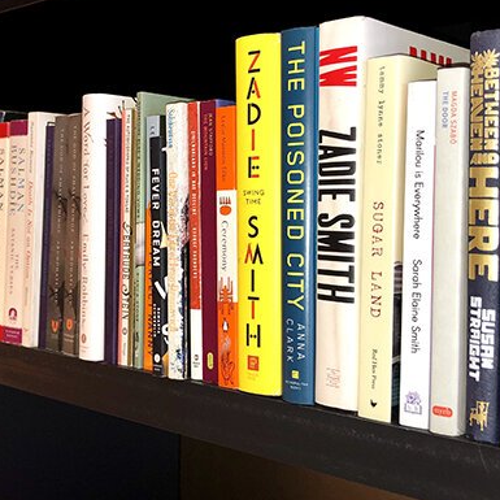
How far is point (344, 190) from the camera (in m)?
0.557
